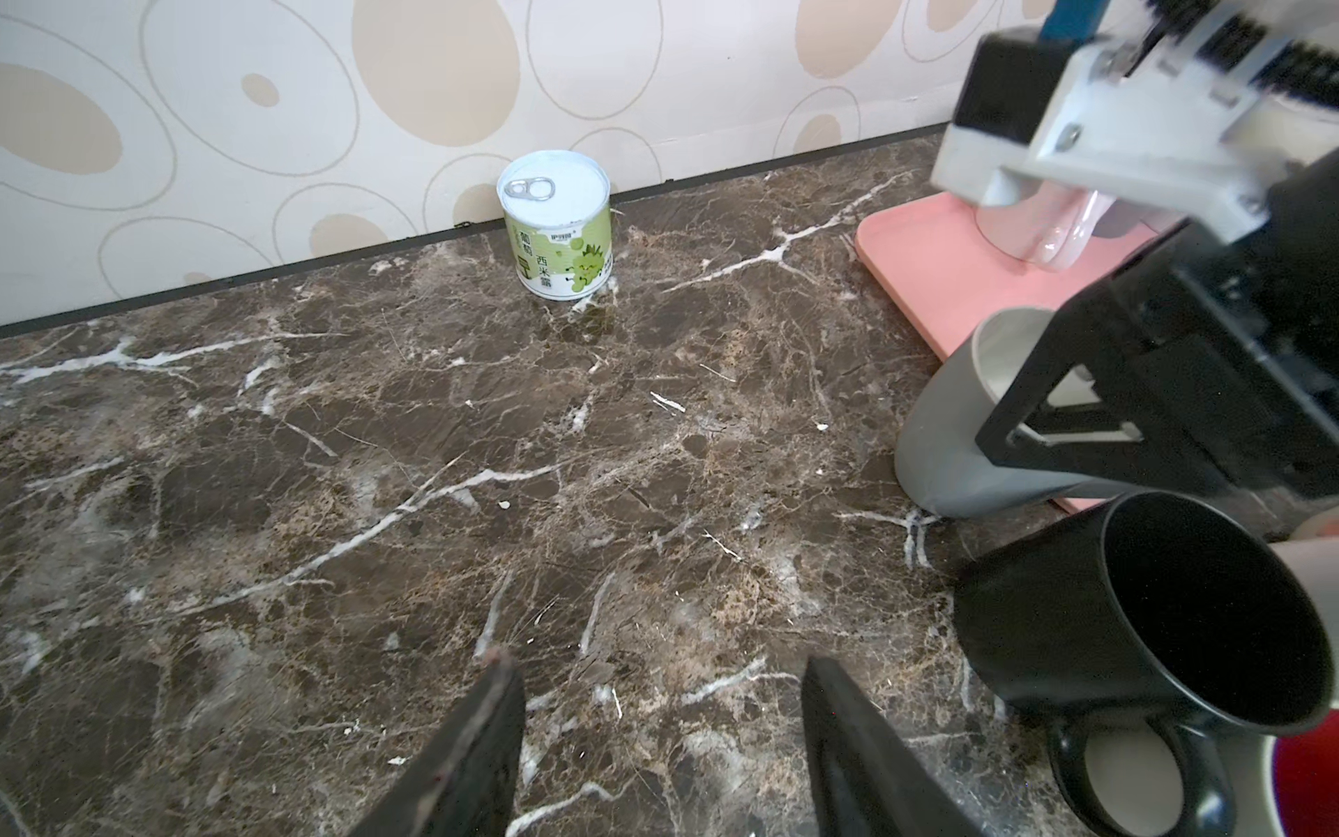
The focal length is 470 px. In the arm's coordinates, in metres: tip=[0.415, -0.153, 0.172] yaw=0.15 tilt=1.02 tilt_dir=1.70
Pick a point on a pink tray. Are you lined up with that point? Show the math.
Pink tray: pixel (950, 280)
Spot straight below the gripper: (647, 711)
Error right in the picture ≈ 0.240 m
Error up in the picture ≈ 0.277 m
Picture right, in the arm's axes = (cos(yaw), sin(yaw)) = (cos(0.15), sin(0.15)) = (0.989, 0.149)
Picture up, in the arm's axes = (-sin(yaw), cos(yaw)) = (-0.149, 0.989)
Move = error right × picture right + error up × picture up = 0.240 × (0.989, 0.149) + 0.277 × (-0.149, 0.989) = (0.196, 0.310) m
New position = tip + move = (0.415, -0.153) + (0.196, 0.310) = (0.611, 0.157) m
Distance to move = √(0.196² + 0.310²) = 0.367 m
Lined up (within 0.02 m)? 0.367 ≥ 0.02, so no
